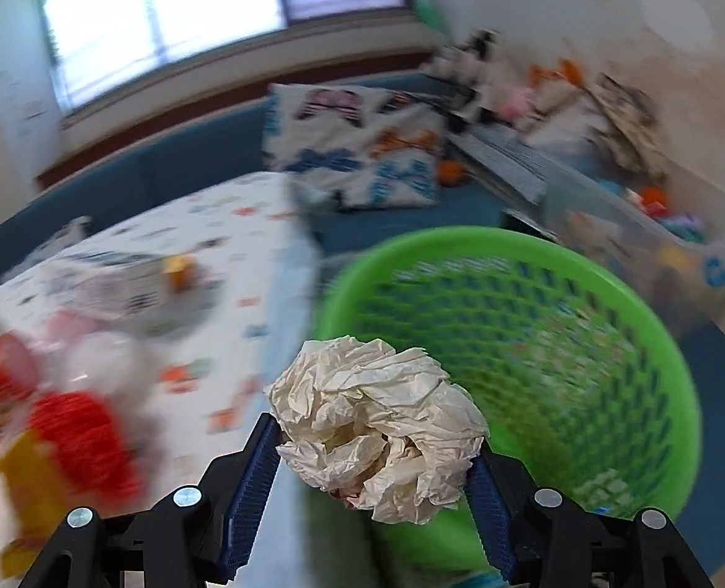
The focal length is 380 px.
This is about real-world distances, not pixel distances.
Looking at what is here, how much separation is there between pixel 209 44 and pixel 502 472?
2.225 m

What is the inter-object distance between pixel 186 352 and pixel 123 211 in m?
1.276

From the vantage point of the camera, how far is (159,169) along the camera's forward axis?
3.926 feet

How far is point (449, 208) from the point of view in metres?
1.054

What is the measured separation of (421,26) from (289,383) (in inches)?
85.37

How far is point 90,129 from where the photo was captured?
1.584 meters

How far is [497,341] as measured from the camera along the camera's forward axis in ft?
1.192

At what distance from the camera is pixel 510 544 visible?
0.061m

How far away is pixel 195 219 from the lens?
0.504m

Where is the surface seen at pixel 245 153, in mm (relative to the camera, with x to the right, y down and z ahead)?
(-400, -489, 1219)

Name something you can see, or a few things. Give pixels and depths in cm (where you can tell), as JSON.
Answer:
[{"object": "bright green mesh basket", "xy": [642, 323]}, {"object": "crumpled paper ball", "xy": [378, 422], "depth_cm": 9.7}]

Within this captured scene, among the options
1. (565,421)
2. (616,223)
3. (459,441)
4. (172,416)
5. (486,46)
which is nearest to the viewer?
(459,441)

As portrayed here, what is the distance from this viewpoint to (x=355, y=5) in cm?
162.9

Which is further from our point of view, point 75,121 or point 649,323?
point 75,121

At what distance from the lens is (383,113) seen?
1.136 meters

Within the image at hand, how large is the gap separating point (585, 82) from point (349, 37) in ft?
4.347

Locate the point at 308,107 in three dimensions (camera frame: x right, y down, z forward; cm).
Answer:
(-17.2, -60.0, 111.5)
